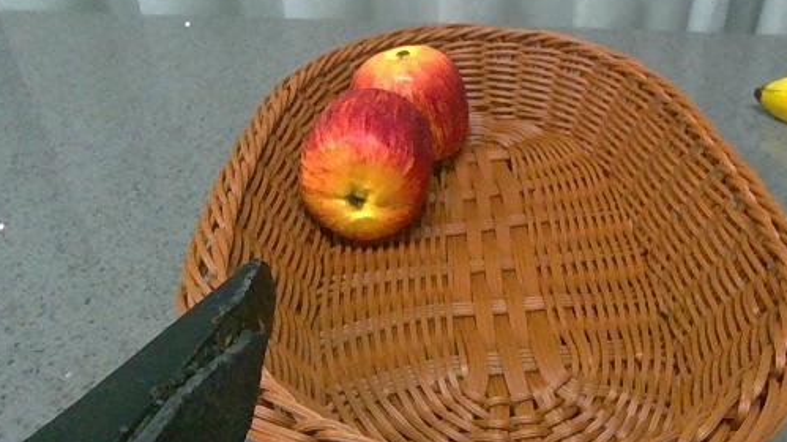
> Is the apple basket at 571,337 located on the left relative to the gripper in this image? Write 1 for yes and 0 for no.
0
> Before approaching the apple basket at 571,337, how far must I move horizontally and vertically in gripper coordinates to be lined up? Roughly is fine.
right: 0.03m, down: 0.14m
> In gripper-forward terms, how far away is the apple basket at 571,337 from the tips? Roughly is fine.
0.11m
